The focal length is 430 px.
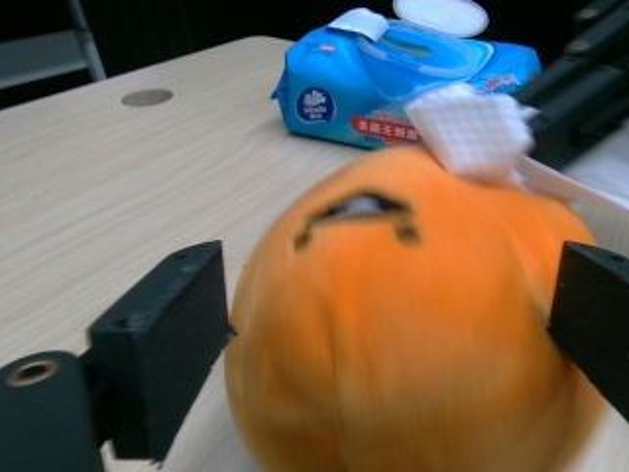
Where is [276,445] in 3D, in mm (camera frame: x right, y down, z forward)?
(-8, 47, 96)

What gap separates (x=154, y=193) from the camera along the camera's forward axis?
1.011 feet

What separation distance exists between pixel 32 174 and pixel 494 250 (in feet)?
1.151

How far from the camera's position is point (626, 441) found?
0.511 ft

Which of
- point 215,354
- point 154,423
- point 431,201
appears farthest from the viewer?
point 431,201

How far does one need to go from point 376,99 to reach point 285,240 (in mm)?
238

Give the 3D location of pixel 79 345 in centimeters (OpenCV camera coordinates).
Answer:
(-10.9, 5.1, 20.8)

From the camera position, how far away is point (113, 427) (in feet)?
0.222

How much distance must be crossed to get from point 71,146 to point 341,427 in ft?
1.212

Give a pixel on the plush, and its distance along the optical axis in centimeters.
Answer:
(407, 325), 9.7 centimeters

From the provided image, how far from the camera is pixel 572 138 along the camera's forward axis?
13.0 cm

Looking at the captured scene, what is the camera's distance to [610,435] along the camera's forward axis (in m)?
0.158

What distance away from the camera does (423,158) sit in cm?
13.6

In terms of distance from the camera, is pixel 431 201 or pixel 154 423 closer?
pixel 154 423

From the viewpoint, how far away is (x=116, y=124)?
40.2cm

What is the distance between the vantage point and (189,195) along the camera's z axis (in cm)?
30.5

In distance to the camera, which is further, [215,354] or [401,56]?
[401,56]

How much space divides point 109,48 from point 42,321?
77.57 inches
